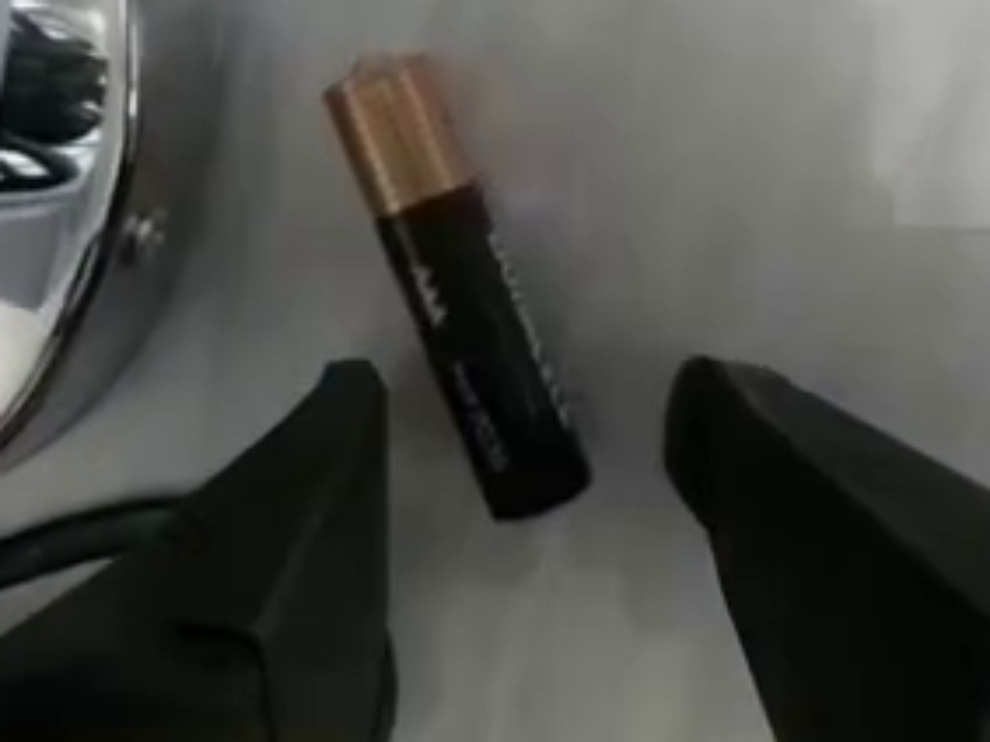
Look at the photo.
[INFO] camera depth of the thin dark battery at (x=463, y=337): 11 centimeters
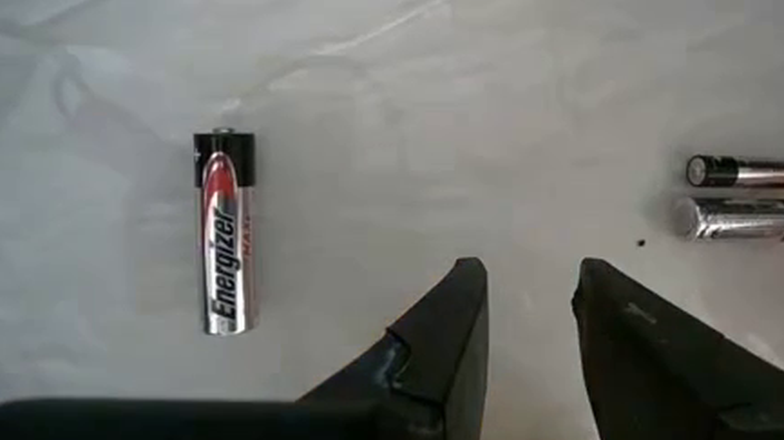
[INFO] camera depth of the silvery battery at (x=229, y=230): 15 centimeters
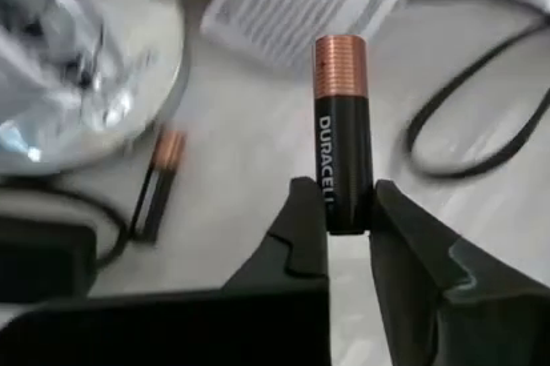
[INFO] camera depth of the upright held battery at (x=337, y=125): 10 centimeters
